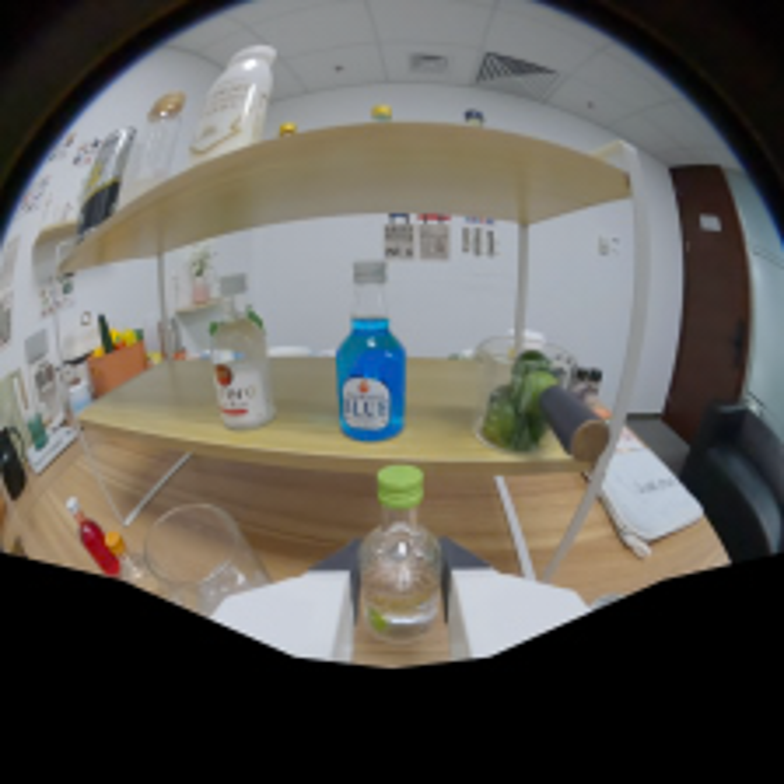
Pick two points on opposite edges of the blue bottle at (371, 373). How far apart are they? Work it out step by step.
Physical size ≈ 9.6 cm
Opposite edges: (371, 264), (371, 439)
Size in the image = 439 - 264 = 175 px
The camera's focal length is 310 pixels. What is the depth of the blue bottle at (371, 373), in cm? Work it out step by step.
Depth = focal length * physical size / size in the image = 310 * 9.6 / 175 = 17.0 cm
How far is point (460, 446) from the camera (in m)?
0.170
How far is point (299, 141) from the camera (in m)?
0.095
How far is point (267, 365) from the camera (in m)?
0.185
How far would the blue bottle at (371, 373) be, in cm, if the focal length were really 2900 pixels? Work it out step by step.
Depth = focal length * physical size / size in the image = 2900 * 9.6 / 175 = 159.1 cm
